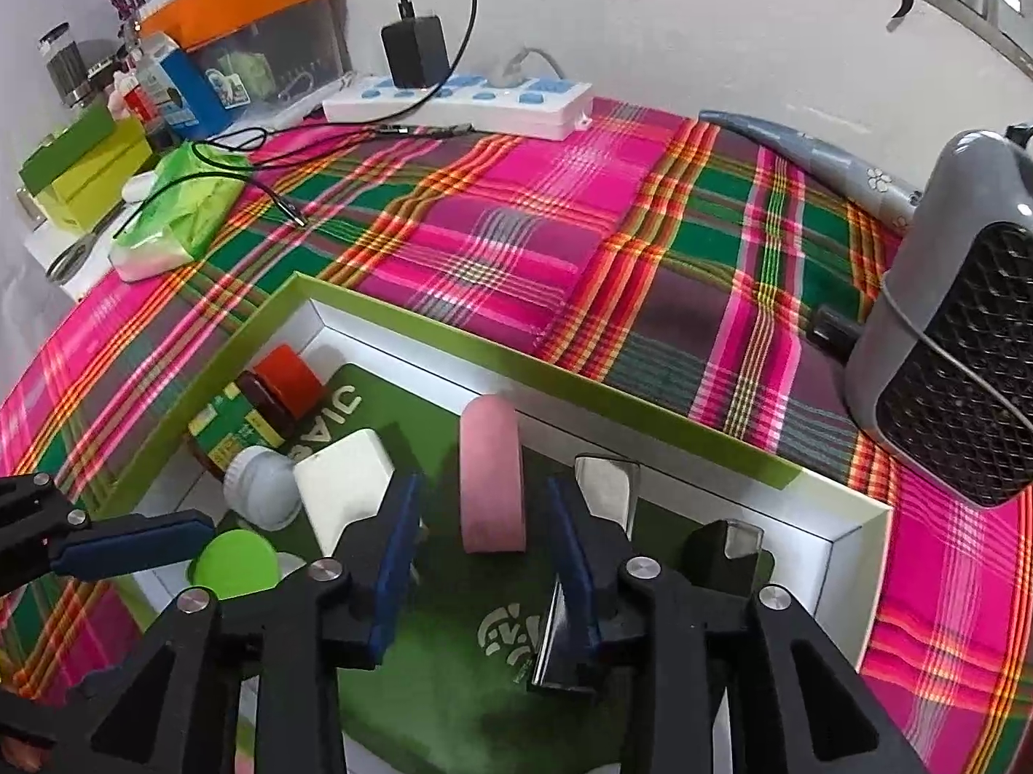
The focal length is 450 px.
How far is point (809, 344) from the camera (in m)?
0.162
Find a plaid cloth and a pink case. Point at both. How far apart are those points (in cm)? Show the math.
Plaid cloth: at (685, 305), depth ≈ 17.9 cm
Pink case: at (491, 453), depth ≈ 13.0 cm
Offset in the image plane ≈ 10.1 cm
Depth offset = 17.9 - 13.0 = 4.9 cm
Distance = sqrt(offset in the image plane^2 + depth offset^2) = sqrt(10.1^2 + 4.9^2) = 11.2 cm
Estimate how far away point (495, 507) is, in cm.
12.3
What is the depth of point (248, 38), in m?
0.372
